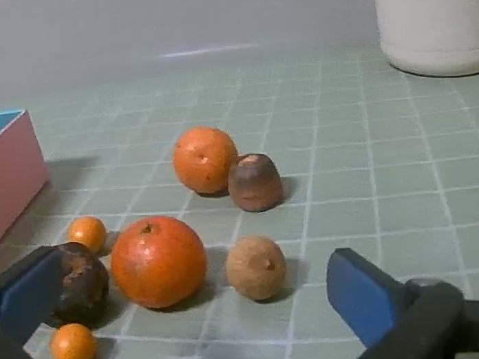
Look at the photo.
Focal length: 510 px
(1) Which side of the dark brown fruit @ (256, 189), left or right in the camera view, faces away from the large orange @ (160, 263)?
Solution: right
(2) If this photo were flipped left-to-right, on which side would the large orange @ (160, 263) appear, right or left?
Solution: right
